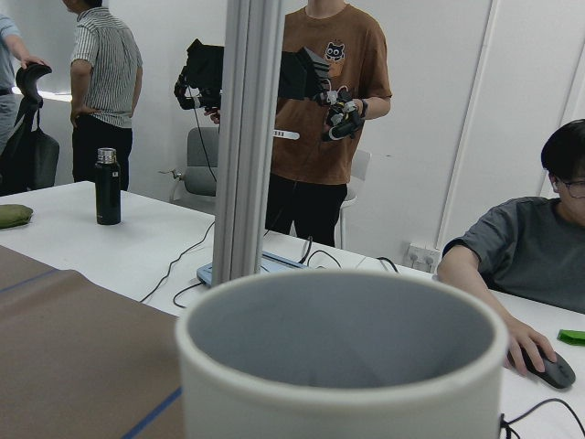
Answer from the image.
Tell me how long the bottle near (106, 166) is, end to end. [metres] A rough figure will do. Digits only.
0.23

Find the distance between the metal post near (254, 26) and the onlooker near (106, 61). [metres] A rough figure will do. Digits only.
1.96

